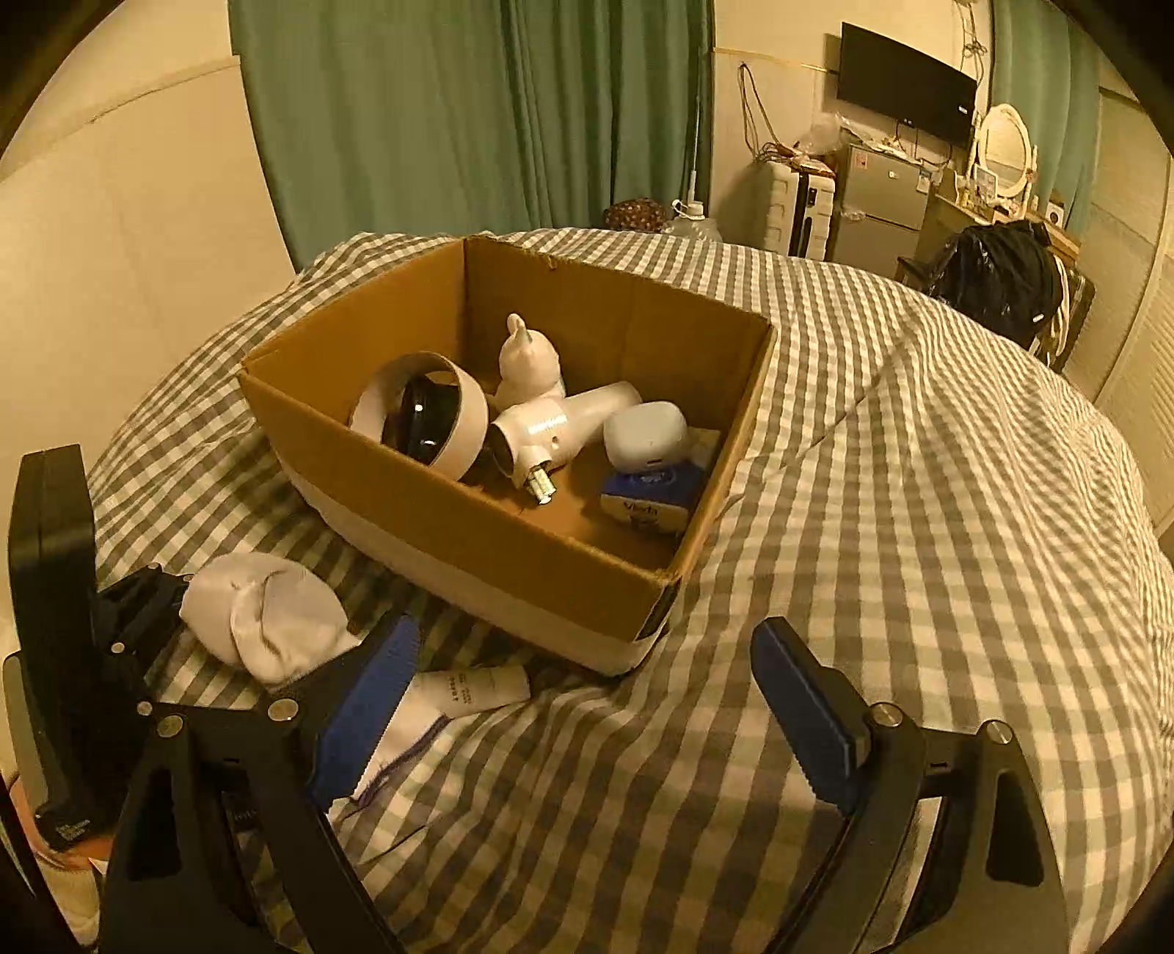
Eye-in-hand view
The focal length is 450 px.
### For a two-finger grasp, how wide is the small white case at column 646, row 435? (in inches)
2 inches

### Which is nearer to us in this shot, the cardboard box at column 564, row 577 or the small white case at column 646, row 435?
the cardboard box

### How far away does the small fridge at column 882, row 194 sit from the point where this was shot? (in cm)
121 centimetres

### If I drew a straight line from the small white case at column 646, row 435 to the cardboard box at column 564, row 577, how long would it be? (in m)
0.13 metres

